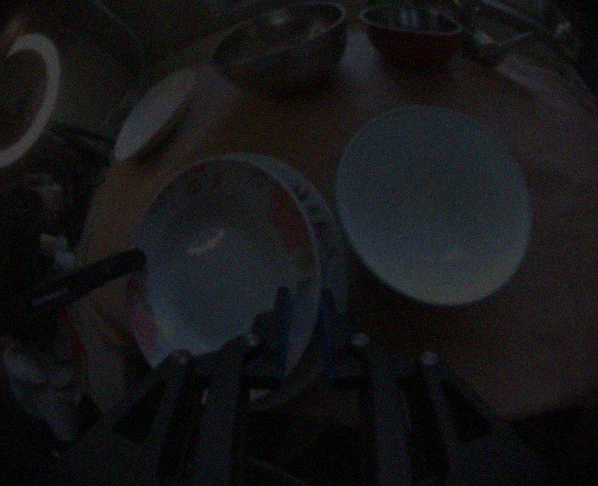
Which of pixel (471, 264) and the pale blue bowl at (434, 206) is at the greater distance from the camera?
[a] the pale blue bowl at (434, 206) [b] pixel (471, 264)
[a] the pale blue bowl at (434, 206)
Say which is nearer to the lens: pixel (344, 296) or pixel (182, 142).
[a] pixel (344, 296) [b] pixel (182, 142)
[a] pixel (344, 296)
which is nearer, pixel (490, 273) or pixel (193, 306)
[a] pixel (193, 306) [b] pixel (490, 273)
[b] pixel (490, 273)
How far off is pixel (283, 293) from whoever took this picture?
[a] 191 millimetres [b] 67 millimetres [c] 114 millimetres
[c] 114 millimetres
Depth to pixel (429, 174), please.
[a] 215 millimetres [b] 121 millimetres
[b] 121 millimetres
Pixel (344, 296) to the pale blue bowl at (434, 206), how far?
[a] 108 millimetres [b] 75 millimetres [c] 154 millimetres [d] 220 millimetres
[b] 75 millimetres
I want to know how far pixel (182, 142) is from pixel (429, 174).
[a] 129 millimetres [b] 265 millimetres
[b] 265 millimetres
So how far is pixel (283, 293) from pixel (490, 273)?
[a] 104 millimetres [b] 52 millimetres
[a] 104 millimetres
